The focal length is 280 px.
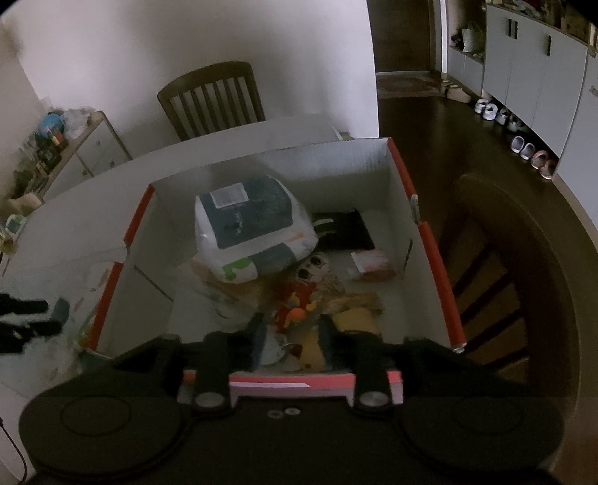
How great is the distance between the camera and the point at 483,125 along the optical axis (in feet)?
5.22

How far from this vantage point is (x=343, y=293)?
263 millimetres

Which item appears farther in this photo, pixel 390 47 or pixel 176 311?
pixel 390 47

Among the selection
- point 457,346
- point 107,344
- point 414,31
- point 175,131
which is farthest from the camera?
point 414,31

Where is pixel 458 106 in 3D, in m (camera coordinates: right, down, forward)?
(1.372, -1.246, 1.780)

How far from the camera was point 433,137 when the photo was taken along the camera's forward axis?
1.58 m

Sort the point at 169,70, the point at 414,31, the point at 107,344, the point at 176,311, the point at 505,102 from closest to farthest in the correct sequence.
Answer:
1. the point at 107,344
2. the point at 176,311
3. the point at 169,70
4. the point at 505,102
5. the point at 414,31

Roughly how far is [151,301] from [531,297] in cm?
43.7

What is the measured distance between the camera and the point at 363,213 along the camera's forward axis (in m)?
0.33

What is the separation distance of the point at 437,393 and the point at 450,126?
7.076 feet

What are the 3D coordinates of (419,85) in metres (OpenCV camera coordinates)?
(1.158, -1.578, 2.034)

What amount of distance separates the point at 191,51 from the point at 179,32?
10.9 cm

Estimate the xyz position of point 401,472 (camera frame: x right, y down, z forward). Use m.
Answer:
(0.018, 0.037, 0.034)

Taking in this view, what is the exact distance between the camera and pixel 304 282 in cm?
25.9

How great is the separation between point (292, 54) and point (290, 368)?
115.9 centimetres

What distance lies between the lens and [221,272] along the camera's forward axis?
0.21m

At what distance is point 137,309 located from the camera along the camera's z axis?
0.25 m

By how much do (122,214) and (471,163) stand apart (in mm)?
1759

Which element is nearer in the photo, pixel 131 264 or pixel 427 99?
pixel 131 264

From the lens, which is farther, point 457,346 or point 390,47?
point 390,47

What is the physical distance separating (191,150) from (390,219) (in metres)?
0.43

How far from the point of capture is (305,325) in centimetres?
25.5

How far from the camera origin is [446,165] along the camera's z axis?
141.5cm
